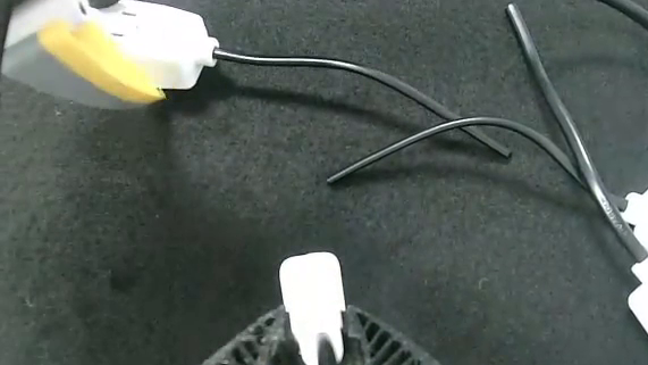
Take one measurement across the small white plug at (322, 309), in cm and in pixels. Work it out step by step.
True size: about 1.5 cm
Opposite edges: (288, 315), (345, 306)
Apparent size = sqrt((345 - 288)^2 + (315 - 306)^2) = 58 px
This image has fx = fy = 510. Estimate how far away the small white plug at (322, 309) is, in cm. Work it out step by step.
Depth = focal length * true size / apparent size = 510 * 1.5 / 58 = 13.2 cm
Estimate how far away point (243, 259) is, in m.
0.20
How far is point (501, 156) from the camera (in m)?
0.21
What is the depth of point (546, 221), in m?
0.20
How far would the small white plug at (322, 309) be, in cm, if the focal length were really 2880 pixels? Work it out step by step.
Depth = focal length * true size / apparent size = 2880 * 1.5 / 58 = 74.5 cm
